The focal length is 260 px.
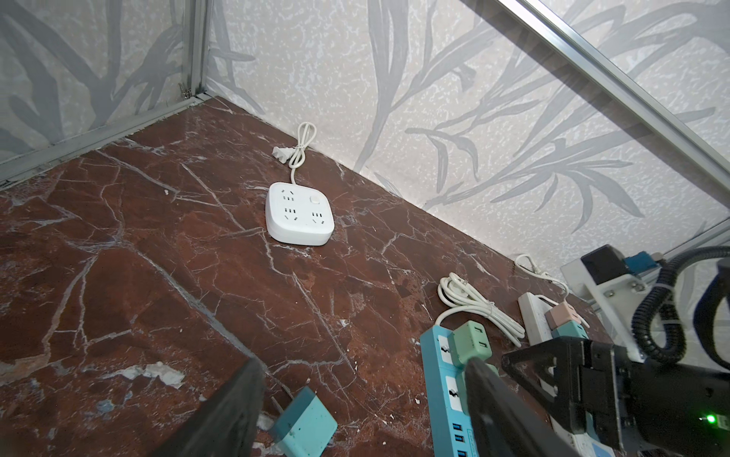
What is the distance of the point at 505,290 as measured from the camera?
1.895 ft

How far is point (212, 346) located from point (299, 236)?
162 mm

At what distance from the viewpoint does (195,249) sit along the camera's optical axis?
0.999 feet

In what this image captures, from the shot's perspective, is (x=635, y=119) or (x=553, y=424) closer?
(x=553, y=424)

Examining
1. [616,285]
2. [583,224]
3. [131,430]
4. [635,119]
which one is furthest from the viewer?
[583,224]

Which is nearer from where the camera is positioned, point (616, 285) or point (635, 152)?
point (616, 285)

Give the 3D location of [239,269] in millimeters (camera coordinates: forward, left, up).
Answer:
(315, 153, -48)

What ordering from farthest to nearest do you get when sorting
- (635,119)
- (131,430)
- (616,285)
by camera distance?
(635,119), (616,285), (131,430)

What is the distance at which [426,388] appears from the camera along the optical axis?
32.9 centimetres

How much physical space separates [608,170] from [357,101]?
583 mm

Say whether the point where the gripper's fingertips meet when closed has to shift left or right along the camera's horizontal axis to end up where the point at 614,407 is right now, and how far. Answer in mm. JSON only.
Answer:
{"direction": "right", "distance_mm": 181}

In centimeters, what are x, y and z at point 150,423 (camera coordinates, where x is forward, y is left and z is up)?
(19.8, 16.6, -14.2)

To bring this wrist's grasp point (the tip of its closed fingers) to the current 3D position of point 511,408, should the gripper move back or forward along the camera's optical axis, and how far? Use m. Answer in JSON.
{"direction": "back", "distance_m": 0.026}

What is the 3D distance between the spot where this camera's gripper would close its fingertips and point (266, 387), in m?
0.205

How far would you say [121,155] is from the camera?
34.1 cm

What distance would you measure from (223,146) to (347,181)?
24.3 cm

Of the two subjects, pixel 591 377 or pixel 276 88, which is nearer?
pixel 591 377

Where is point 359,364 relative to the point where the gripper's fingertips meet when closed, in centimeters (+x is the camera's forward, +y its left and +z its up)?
(21.4, 0.5, -10.3)

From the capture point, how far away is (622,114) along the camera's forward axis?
513 millimetres

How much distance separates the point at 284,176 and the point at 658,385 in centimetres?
49.9

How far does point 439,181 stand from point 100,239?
23.91 inches

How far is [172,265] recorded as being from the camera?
28.1 cm

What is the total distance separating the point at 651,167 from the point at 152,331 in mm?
914

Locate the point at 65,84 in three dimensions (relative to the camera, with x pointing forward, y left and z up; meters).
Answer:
(0.345, 0.403, 0.180)

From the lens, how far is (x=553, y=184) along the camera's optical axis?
0.612 m

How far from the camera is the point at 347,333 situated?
1.073 ft

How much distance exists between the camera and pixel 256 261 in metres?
0.332
